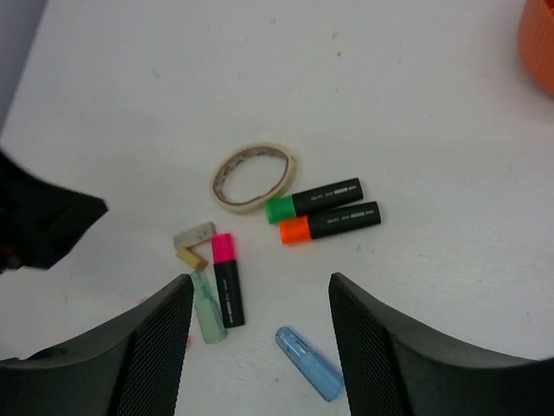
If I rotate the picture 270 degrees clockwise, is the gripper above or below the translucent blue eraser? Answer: below
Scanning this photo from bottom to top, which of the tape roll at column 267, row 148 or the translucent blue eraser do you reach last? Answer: the tape roll
